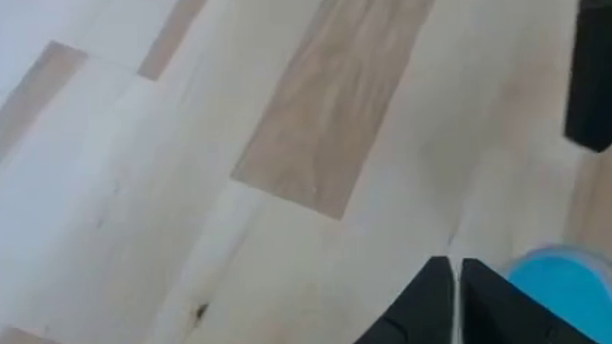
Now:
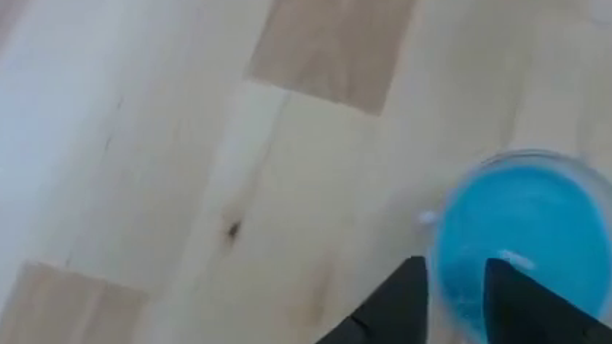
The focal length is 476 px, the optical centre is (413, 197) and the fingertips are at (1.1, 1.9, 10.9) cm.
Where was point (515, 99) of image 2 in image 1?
[458, 210]
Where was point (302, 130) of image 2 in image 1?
[272, 227]
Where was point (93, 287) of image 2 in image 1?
out of view
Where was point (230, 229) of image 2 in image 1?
[198, 310]
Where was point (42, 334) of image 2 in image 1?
out of view
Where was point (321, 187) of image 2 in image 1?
[283, 277]
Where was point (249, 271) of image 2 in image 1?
out of view
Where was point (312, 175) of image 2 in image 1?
[277, 267]
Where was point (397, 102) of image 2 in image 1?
[357, 209]
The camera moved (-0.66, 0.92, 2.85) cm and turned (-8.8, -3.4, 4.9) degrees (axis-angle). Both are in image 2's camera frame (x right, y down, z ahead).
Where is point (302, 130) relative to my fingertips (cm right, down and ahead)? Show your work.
Match in image 1: (272, 227)
Lens distortion: small
With the camera's turn undone = (272, 227) rotated by (8.8, 3.4, -4.9) degrees = (302, 164)
Disparity in y = 164 - 130 = 34 px
Pixels from centre = 164 - 197 = -33 px
Depth = (focal length * move down - pixels from centre * move ahead) / disparity = (476 * 0.92 - (-33) * 2.85) / 34 = (437.92 - (-94.05)) / 34 = 531.97 / 34 = 15.6 cm
Right of the camera = (x - centre x) * depth / focal length = (302 - 413) * 15.6 / 476 = -3.6 cm
Down from the camera = (y - centre y) * depth / focal length = (130 - 197) * 15.6 / 476 = -2.2 cm
Offset = (right, down, depth) - fingertips = (-3.6, -2.2, 15.6) - (1.1, 1.9, 10.9) = (-4.7, -4.1, 4.7) cm
Between the fingers? no
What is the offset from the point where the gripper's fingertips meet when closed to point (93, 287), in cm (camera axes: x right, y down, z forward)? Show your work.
Match in image 1: out of view, so can't triangulate
Depth by eye ≈ 13.8 cm
Right of the camera = (x - centre x) * depth / focal length = (93 - 413) * 13.8 / 476 = -9.3 cm
Down from the camera = (y - centre y) * depth / focal length = (287 - 197) * 13.8 / 476 = 2.6 cm
Offset = (right, down, depth) - fingertips = (-9.3, 2.6, 13.8) - (1.1, 1.9, 10.9) = (-10.4, 0.7, 2.9) cm
Between the fingers? no
